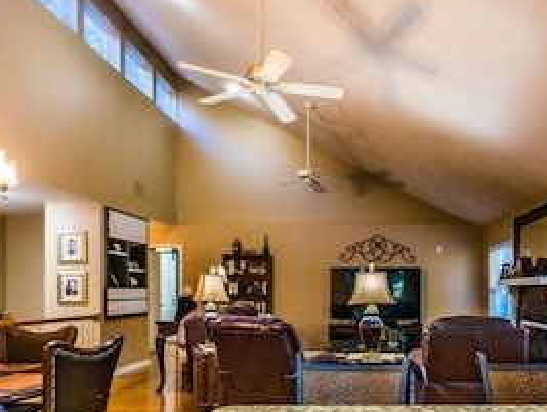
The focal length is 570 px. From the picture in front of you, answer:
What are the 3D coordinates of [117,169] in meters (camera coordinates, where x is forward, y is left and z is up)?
(7.80, 1.88, 0.39)

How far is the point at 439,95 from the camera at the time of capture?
458cm

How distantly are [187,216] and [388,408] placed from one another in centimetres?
854

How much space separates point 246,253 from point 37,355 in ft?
18.4

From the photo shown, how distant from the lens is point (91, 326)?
687cm

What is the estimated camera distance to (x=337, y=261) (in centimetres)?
948

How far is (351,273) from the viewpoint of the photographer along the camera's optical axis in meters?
9.34

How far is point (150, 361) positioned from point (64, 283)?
2.01 m

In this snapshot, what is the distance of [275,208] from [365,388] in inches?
310

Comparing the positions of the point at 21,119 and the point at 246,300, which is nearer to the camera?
the point at 21,119

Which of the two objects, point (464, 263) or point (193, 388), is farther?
point (464, 263)

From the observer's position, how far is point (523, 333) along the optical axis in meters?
3.71

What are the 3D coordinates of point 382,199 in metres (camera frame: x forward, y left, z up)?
(9.48, -1.85, 0.07)

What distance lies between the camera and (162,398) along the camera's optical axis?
19.8ft

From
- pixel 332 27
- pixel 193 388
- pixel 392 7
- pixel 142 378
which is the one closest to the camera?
pixel 392 7

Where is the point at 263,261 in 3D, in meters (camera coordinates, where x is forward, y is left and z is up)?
(9.51, 0.11, -0.96)

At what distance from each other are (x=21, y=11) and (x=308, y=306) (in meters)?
5.55

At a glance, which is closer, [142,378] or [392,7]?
[392,7]

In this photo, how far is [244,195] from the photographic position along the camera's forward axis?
384 inches

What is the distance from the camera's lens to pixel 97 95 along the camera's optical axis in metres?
7.46

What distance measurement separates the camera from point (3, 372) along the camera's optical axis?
11.0ft

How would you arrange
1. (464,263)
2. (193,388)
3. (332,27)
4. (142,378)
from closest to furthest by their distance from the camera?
(332,27) < (193,388) < (142,378) < (464,263)

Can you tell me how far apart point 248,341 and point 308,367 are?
7.19 ft
